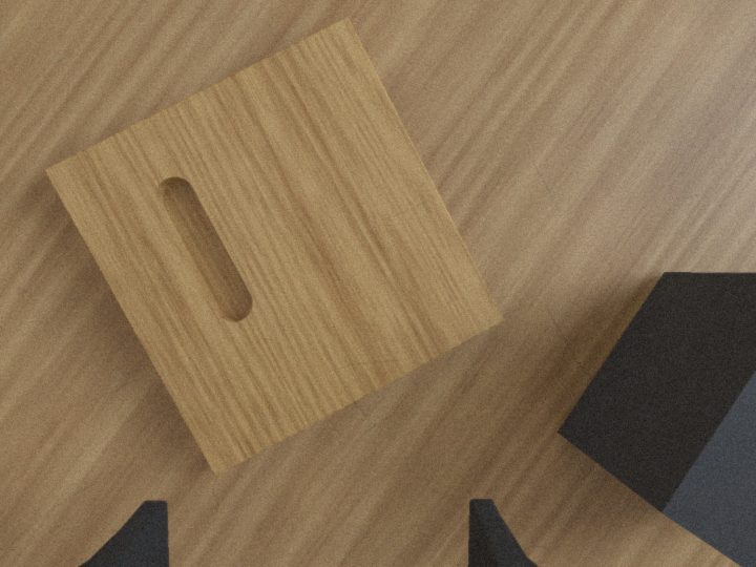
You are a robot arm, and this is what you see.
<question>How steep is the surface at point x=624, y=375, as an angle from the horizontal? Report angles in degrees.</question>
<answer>90</answer>
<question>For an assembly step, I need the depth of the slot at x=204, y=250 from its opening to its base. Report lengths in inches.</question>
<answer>0.3</answer>
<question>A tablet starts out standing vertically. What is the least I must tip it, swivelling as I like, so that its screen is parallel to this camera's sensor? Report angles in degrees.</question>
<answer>86</answer>
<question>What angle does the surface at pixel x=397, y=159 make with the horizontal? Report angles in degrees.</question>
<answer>0</answer>
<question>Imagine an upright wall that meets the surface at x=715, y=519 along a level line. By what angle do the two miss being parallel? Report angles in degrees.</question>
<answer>90</answer>
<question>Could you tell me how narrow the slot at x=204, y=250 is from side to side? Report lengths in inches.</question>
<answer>0.5</answer>
